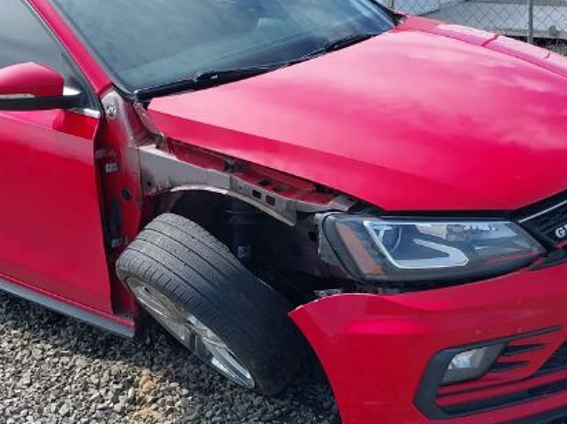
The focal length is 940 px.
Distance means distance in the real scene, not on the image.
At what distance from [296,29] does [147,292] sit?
1.35m

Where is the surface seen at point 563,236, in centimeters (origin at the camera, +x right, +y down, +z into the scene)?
(86, 8, 292)

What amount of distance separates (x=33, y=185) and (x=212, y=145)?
888mm

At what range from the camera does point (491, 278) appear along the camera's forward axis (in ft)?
9.29

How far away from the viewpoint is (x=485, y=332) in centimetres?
280

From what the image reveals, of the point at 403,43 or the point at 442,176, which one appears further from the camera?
the point at 403,43

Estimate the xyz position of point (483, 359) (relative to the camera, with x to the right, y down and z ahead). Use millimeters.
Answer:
(603, 447, 2850)

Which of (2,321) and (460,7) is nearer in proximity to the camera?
(2,321)

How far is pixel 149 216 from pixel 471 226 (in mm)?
1229

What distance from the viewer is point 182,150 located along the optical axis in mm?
3271

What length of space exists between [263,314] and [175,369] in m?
0.81

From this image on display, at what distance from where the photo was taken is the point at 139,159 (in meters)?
3.37

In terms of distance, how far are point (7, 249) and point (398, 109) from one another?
5.90 feet

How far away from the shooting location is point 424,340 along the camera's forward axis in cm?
280

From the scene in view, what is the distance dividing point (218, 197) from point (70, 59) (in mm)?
782

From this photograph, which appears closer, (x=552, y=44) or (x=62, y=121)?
(x=62, y=121)

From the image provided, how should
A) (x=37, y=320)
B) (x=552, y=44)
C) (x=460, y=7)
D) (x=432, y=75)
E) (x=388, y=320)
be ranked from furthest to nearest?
1. (x=460, y=7)
2. (x=552, y=44)
3. (x=37, y=320)
4. (x=432, y=75)
5. (x=388, y=320)

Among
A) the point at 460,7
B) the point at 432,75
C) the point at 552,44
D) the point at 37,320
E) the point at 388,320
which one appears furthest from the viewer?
the point at 460,7

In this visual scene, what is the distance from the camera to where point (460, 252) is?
2.82m

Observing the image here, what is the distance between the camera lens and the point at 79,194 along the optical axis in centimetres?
347

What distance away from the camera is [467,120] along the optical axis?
3.11 meters

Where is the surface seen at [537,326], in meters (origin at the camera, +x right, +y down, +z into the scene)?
(0.76, 0.35, 2.84)

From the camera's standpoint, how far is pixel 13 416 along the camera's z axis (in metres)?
3.55
